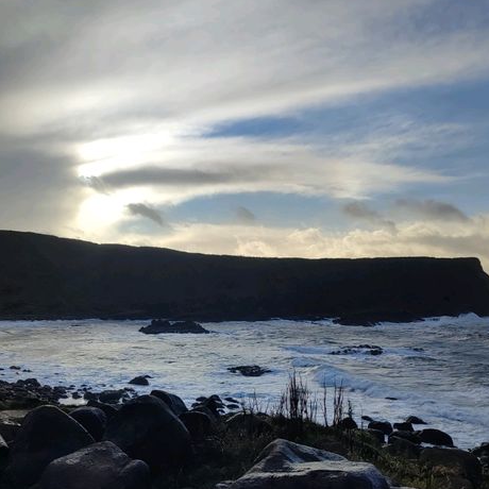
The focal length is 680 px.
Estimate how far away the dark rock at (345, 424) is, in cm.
1248.0
